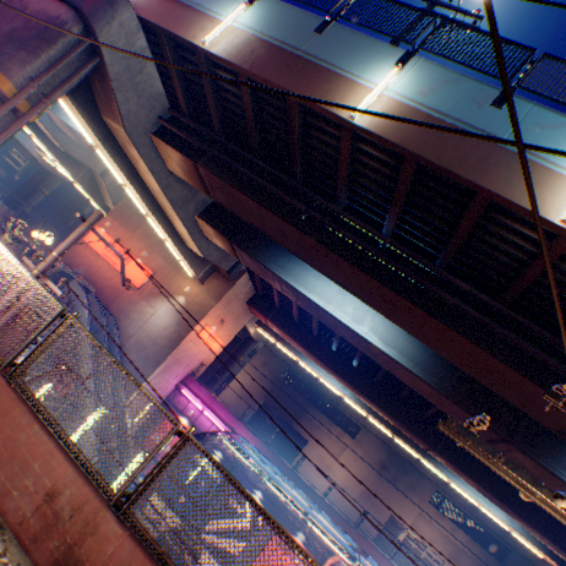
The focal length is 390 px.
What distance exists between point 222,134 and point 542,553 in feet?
107

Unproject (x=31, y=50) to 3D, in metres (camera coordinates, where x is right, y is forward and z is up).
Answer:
(-7.09, 11.08, 6.49)

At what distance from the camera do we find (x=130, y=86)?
43.4 ft

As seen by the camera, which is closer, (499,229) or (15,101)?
(499,229)

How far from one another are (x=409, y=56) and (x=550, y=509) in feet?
32.9

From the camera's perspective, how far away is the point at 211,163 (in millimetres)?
14061

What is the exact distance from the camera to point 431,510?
40914 mm

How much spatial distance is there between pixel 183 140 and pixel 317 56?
20.4 feet

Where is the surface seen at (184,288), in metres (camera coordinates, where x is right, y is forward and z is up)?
(-6.89, 26.93, -0.43)

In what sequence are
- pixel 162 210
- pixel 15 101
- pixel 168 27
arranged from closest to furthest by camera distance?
pixel 15 101
pixel 168 27
pixel 162 210

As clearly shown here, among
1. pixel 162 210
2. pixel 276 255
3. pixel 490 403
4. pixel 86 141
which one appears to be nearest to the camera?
pixel 490 403

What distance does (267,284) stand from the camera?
92.6 feet

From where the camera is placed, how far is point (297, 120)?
10859mm

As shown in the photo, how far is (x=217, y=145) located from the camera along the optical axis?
1439cm

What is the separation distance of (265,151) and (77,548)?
12014 millimetres

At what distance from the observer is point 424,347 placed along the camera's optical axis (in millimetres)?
15918

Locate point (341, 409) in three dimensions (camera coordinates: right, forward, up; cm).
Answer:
(682, 4613, -1514)

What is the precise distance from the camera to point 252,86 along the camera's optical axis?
4395mm

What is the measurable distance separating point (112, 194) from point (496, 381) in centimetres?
3099

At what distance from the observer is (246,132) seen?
44.1ft

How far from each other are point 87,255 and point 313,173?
22808 mm

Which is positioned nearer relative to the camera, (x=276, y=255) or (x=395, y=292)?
(x=395, y=292)
